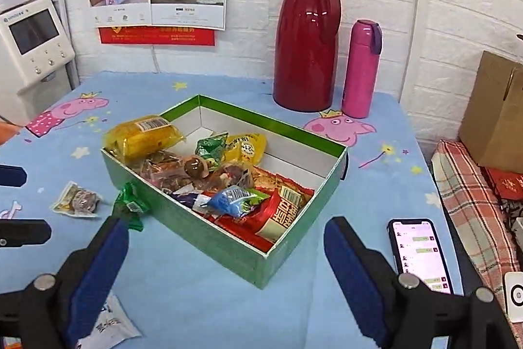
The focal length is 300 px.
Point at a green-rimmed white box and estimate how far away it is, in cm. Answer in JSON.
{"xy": [314, 161], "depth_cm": 43.2}
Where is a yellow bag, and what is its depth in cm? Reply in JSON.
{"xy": [134, 140], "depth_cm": 38.7}
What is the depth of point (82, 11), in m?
0.766
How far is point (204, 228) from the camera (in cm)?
30.1
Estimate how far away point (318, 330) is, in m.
0.247
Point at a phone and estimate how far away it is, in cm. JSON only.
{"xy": [414, 238], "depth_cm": 31.4}
